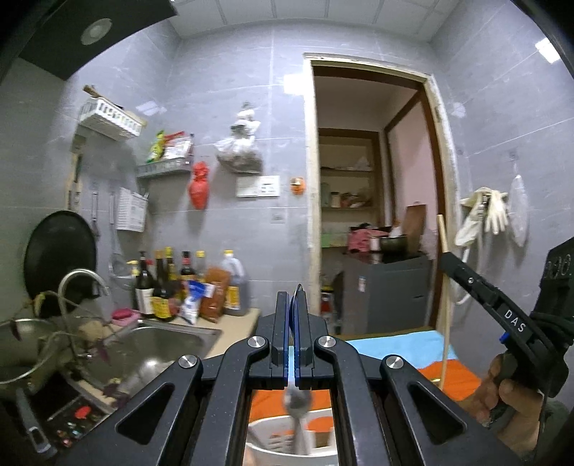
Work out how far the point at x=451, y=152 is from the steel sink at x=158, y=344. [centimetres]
155.7
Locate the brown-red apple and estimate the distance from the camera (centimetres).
Not found.
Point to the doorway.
x=377, y=202
